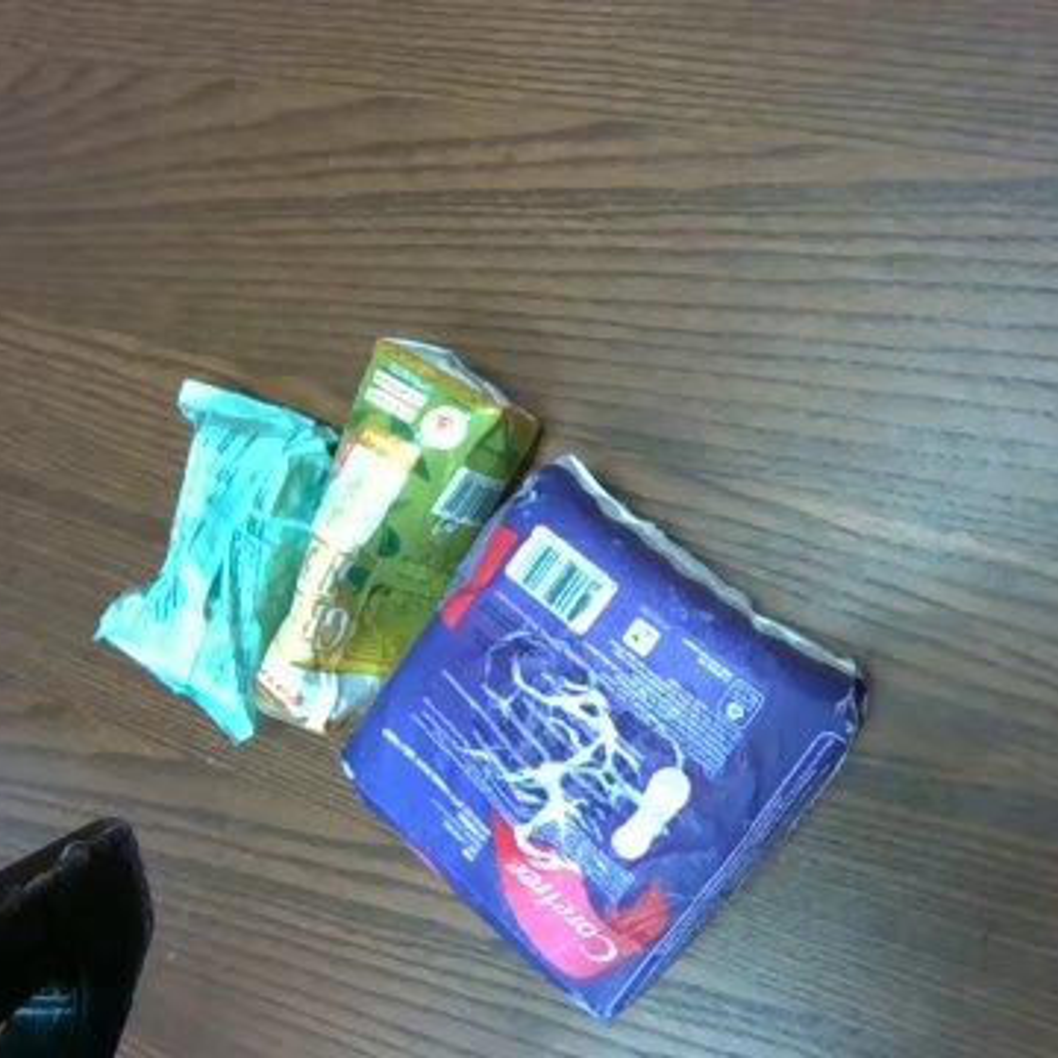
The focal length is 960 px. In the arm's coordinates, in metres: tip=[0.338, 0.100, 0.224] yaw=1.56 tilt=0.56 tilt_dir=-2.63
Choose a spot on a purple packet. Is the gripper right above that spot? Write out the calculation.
Purple packet: pixel (601, 739)
Where the gripper would land: (799, 682)
Gap right in the picture ≈ -0.056 m
Gap up in the picture ≈ -0.019 m
Picture right, in the arm's axes = (cos(yaw), sin(yaw)) = (cos(1.56), sin(1.56)) = (0.011, 1.000)
Picture up, in the arm's axes = (-sin(yaw), cos(yaw)) = (-1.000, 0.011)
Move = gap right * picture right + gap up * picture up = -0.056 * (0.011, 1.000) + (-0.019) * (-1.000, 0.011) = (0.018, -0.056) m
Target = tip + move = (0.338, 0.100) + (0.018, -0.056) = (0.356, 0.044) m
Length of the move = sqrt(0.018^2 + (-0.056)^2) = 0.059 m
Lined up (within 0.02 m)? 0.059 >= 0.02, so no
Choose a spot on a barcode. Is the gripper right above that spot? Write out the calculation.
Barcode: pixel (548, 568)
Where the gripper would land: (799, 682)
Gap right in the picture ≈ -0.075 m
Gap up in the picture ≈ 0.031 m
Picture right, in the arm's axes = (cos(yaw), sin(yaw)) = (cos(1.56), sin(1.56)) = (0.011, 1.000)
Picture up, in the arm's axes = (-sin(yaw), cos(yaw)) = (-1.000, 0.011)
Move = gap right * picture right + gap up * picture up = -0.075 * (0.011, 1.000) + 0.031 * (-1.000, 0.011) = (-0.032, -0.075) m
Target = tip + move = (0.338, 0.100) + (-0.032, -0.075) = (0.306, 0.025) m
Length of the move = sqrt((-0.032)^2 + (-0.075)^2) = 0.082 m
Lined up (within 0.02 m)? 0.082 >= 0.02, so no
